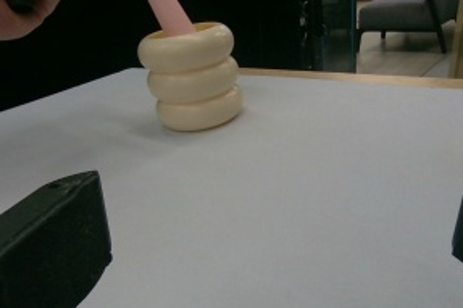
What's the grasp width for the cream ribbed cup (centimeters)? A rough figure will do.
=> The physical width of the cream ribbed cup comes out to 10 cm.
